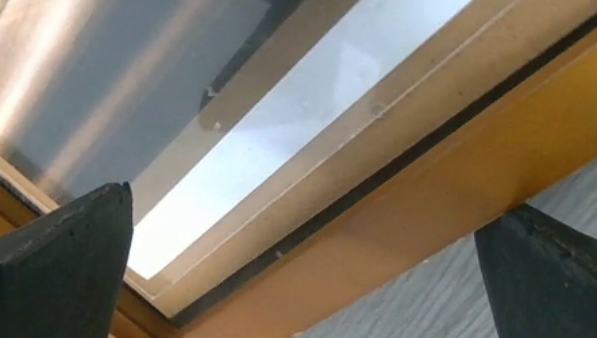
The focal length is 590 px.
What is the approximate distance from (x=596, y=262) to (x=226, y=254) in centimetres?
11.7

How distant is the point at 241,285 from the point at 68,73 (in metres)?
0.079

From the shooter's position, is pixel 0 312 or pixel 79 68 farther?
pixel 79 68

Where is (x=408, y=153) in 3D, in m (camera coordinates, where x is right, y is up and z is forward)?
(0.027, 0.004, 0.141)

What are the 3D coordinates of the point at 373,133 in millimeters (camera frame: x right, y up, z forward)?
(19, 9, 143)

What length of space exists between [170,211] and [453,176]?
0.094 meters

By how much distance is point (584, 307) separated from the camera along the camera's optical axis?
9.1 centimetres

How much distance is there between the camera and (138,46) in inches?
6.09

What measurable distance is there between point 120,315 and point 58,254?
0.103 metres

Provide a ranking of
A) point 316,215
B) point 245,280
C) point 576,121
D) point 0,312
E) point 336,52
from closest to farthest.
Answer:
point 0,312
point 576,121
point 336,52
point 316,215
point 245,280

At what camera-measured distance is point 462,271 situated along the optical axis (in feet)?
0.544

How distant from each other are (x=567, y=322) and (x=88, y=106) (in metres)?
0.137

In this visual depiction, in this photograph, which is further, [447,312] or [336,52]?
[447,312]

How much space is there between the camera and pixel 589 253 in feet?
0.319

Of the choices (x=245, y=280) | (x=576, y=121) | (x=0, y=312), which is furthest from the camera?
(x=245, y=280)

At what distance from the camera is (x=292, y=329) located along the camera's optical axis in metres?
0.174

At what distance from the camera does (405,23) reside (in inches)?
4.95

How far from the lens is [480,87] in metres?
0.127

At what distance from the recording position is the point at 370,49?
13.2 cm

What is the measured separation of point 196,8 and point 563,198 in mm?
102

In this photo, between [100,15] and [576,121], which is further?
[100,15]

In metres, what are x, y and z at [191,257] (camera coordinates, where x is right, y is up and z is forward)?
(-0.034, -0.028, 0.192)

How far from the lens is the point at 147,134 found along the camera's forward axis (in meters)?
0.171
